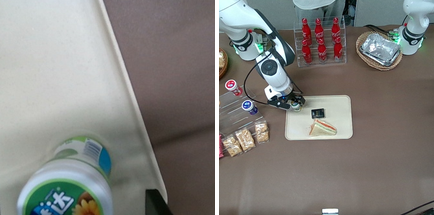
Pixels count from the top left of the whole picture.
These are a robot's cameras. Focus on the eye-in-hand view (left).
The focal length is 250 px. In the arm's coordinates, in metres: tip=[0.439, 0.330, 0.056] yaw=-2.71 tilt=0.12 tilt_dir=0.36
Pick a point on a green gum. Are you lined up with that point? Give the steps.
Green gum: pixel (68, 210)
Where the gripper would land: (74, 192)
Error right in the image ≈ 0.000 m
Error up in the image ≈ -0.001 m
Image right, in the arm's axes = (cos(yaw), sin(yaw)) = (cos(-2.71), sin(-2.71)) = (-0.908, -0.418)
Image up, in the arm's axes = (-sin(yaw), cos(yaw)) = (0.418, -0.908)
Move = error right · image right + error up · image up = 0.000 · (-0.908, -0.418) + (-0.001) · (0.418, -0.908) = (0.000, 0.001) m
Target = tip + move = (0.439, 0.330) + (0.000, 0.001) = (0.439, 0.331) m
Length of the move = √(0.000² + 0.001²) = 0.001 m
Lined up (within 0.02 m)? 0.001 < 0.02, so yes
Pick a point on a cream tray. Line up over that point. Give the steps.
Cream tray: pixel (42, 48)
Where the gripper would land: (74, 192)
Error right in the image ≈ -0.035 m
Error up in the image ≈ 0.096 m
Image right, in the arm's axes = (cos(yaw), sin(yaw)) = (cos(-2.71), sin(-2.71)) = (-0.908, -0.418)
Image up, in the arm's axes = (-sin(yaw), cos(yaw)) = (0.418, -0.908)
Move = error right · image right + error up · image up = -0.035 · (-0.908, -0.418) + 0.096 · (0.418, -0.908) = (0.072, -0.073) m
Target = tip + move = (0.439, 0.330) + (0.072, -0.073) = (0.511, 0.257) m
Length of the move = √(0.072² + (-0.073)²) = 0.103 m
Lined up already (within 0.02 m)? 0.103 ≥ 0.02, so no
